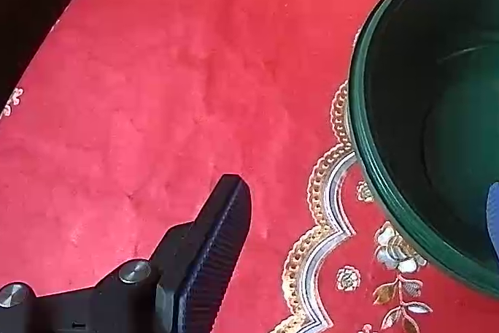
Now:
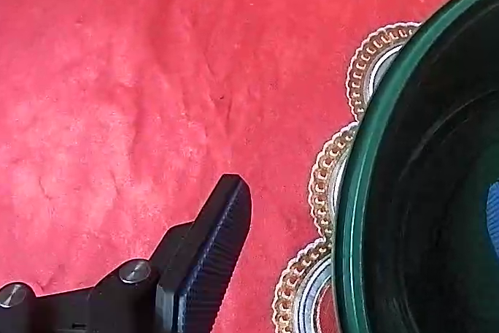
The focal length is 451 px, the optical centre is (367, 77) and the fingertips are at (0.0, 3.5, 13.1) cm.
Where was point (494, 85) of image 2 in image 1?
[451, 42]
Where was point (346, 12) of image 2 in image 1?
[353, 10]
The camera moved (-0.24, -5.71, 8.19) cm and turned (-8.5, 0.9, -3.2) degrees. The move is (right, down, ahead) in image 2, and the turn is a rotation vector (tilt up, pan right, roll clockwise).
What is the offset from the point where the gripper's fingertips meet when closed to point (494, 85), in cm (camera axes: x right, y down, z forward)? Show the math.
In image 1: (451, 42)
Lens distortion: small
Without the rotation = (451, 42) rotated by (8.5, -0.9, 3.2) degrees = (449, -22)
Disparity in y = -22 - 85 = -107 px
Pixels from centre = -22 - 77 = -99 px
Depth = (focal length * move down - pixels from centre * move ahead) / disparity = (451 * (-5.71) - (-99) * 8.19) / (-107) = (-2575.21 - (-810.81)) / (-107) = -1764.4 / (-107) = 16.5 cm
Right of the camera: about 4.8 cm
Down from the camera: about 0.3 cm
Offset = (right, down, depth) - fingertips = (4.8, 0.3, 16.5) - (0.0, 3.5, 13.1) = (4.8, -3.2, 3.4) cm
Would closing now pinch that exact spot? no
